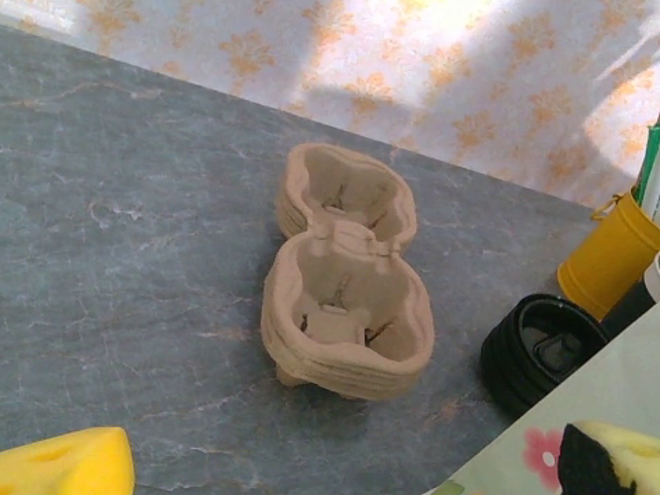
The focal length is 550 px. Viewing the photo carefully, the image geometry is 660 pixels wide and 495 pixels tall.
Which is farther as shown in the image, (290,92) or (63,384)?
(290,92)

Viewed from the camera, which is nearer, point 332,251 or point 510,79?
point 332,251

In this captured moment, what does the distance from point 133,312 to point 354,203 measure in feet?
0.655

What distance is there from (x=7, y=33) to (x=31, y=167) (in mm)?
194

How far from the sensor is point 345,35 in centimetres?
57.9

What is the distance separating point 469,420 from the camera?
39.4 cm

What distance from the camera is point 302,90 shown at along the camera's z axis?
24.38 inches

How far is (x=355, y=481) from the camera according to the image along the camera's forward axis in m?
0.330

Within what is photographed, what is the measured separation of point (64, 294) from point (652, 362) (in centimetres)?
32.2

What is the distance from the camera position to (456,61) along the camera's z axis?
608mm

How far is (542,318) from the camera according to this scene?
1.388 ft

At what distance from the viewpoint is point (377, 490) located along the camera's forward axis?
33.1cm

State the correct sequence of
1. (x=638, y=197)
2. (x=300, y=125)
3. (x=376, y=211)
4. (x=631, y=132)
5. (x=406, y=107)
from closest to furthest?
(x=376, y=211), (x=638, y=197), (x=300, y=125), (x=406, y=107), (x=631, y=132)

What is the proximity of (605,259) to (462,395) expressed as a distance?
0.729 feet

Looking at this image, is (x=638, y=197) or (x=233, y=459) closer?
(x=233, y=459)

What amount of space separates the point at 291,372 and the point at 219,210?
187mm

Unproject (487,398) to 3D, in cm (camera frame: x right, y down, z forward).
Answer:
(12.1, 11.6, 41.6)

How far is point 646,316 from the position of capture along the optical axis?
167 millimetres

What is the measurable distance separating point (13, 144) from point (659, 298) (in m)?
0.516

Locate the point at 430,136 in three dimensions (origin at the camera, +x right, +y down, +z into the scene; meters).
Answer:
(0.124, -0.137, 0.671)

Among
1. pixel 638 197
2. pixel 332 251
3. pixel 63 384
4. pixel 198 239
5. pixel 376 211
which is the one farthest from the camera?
pixel 638 197

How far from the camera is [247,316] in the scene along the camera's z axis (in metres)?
0.387

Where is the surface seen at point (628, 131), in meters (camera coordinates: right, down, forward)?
(0.380, -0.148, 0.686)
